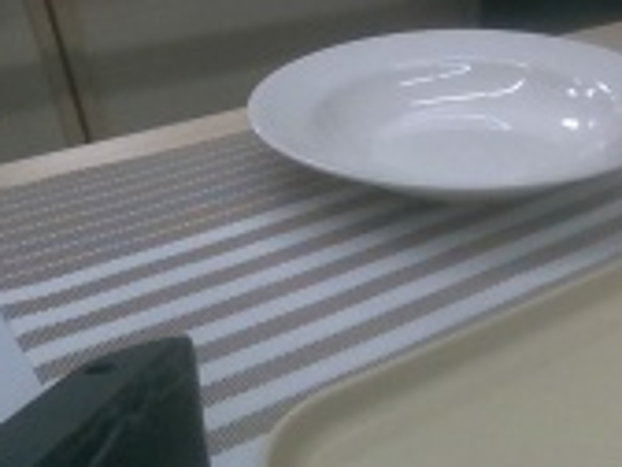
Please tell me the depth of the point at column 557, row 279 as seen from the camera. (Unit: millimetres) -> 308 mm
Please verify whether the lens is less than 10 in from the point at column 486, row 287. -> No
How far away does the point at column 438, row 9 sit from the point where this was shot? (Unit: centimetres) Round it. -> 179 cm
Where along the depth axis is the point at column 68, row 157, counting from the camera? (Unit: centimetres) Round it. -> 47 cm
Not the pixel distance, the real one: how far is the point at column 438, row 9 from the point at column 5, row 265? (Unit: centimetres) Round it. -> 157 cm
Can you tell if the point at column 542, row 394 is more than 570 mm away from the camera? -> No
